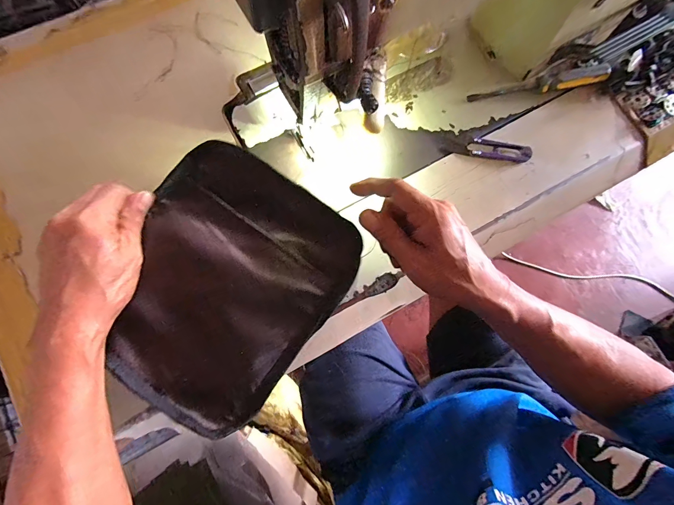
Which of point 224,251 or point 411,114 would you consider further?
point 411,114

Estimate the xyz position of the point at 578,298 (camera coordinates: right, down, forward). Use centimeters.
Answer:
(83.6, 15.7, 113.4)

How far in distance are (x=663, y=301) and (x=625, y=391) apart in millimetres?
1219

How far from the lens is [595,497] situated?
0.766 ft

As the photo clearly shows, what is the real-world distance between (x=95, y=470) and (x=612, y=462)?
0.38 m

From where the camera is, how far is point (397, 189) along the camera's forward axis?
26.8cm

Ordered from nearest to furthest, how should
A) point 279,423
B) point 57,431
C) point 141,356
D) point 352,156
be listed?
1. point 57,431
2. point 141,356
3. point 352,156
4. point 279,423

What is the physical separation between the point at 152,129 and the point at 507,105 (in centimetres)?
43.2

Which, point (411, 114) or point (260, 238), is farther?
point (411, 114)

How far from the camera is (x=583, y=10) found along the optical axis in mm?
335

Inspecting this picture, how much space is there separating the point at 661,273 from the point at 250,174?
5.465 feet

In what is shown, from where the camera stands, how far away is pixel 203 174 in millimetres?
303

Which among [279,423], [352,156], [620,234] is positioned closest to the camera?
[352,156]

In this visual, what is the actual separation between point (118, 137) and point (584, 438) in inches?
22.40

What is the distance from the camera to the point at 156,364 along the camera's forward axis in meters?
0.28

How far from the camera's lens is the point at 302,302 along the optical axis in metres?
0.28

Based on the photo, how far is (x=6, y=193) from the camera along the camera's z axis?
1.224 feet

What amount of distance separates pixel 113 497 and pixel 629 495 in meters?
0.37

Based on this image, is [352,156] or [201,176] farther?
[352,156]

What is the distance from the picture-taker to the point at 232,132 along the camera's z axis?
39.4 centimetres

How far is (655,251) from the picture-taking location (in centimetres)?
122.0

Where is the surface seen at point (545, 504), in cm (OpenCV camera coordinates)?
(15.9, 19.2, 25.0)

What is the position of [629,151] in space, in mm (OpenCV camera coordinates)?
(353, -121, 396)
